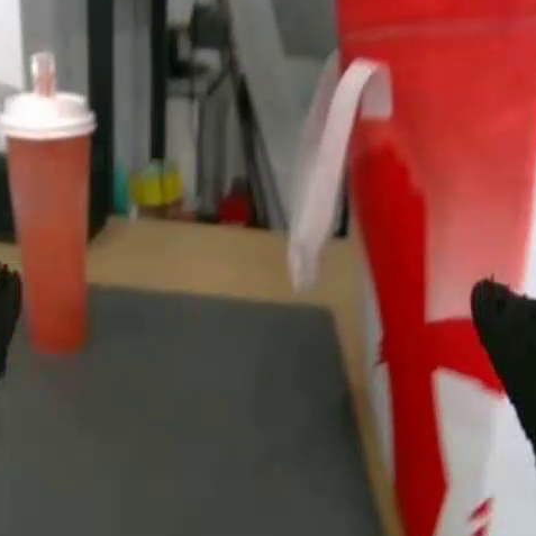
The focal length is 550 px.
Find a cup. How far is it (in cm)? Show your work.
Location: (50, 124)
Edge pixels: (12, 207), (87, 198)
Span in pixels = sqrt((87 - 12)**2 + (207 - 198)**2) = 76 px
Physical span ~ 7.0 cm
Distance = focal length * physical span / span in pixels = 550 * 7.0 / 76 = 50.7 cm
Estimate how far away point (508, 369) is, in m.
0.112
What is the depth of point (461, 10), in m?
0.271
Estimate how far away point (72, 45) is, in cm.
106.7
